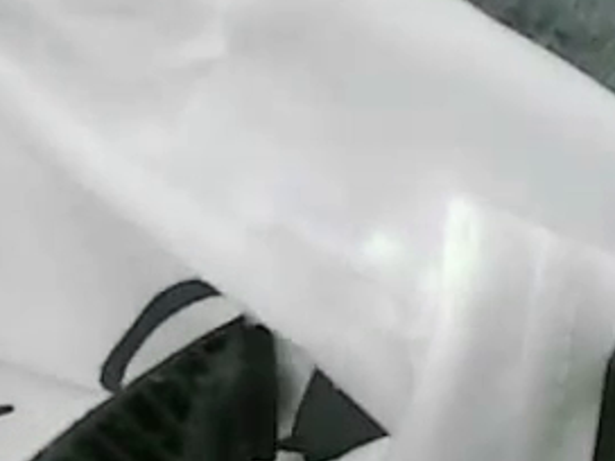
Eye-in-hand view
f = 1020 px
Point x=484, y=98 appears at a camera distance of 11.9 cm.
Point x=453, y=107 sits 12.0 cm from the camera.
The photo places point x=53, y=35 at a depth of 11.9 cm.
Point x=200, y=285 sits 12.6 cm from the camera.
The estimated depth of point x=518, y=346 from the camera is 12.5 cm.
